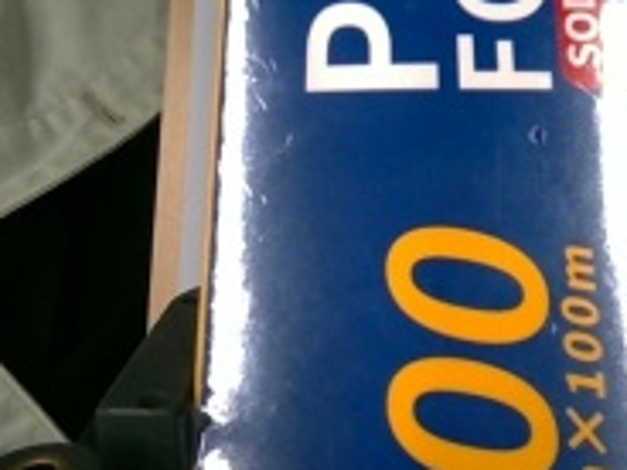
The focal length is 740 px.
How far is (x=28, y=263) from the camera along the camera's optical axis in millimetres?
345

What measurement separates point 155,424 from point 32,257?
29.3cm

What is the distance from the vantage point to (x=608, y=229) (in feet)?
0.266

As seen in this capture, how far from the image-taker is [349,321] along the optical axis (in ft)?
0.268

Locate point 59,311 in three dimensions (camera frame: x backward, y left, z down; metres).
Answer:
(-0.352, 0.117, 0.036)

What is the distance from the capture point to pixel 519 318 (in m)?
0.079

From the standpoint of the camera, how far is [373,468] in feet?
0.245

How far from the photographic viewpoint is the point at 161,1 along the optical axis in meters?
0.413

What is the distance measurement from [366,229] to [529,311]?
0.021 m

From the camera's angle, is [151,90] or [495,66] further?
[151,90]

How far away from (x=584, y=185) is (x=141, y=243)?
1.014 ft

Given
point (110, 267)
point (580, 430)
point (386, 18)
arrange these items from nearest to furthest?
point (580, 430) → point (386, 18) → point (110, 267)

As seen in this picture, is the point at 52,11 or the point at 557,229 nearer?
the point at 557,229

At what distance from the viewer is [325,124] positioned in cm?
9.1

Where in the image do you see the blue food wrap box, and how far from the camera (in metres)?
(465, 209), 0.085 metres

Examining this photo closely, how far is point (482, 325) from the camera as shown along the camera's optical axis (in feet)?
0.260

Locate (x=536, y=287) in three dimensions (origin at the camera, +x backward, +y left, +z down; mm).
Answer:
(-80, -25, 6)
